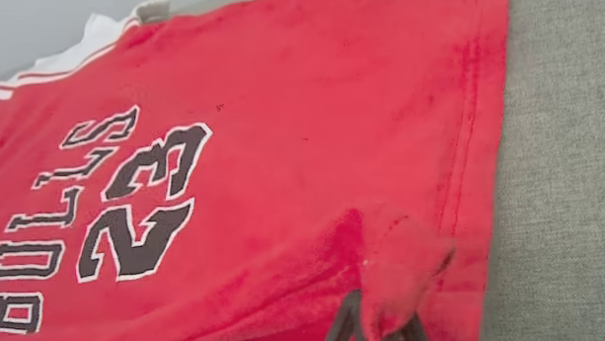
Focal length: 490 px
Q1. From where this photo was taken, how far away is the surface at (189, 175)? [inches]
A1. 10.1

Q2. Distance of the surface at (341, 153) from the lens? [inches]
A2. 8.8

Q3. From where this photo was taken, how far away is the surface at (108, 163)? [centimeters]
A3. 31.0

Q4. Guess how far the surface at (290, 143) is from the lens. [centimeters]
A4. 24.2

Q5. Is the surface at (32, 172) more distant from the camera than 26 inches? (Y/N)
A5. N

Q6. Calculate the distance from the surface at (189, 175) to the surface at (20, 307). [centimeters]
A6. 11.4

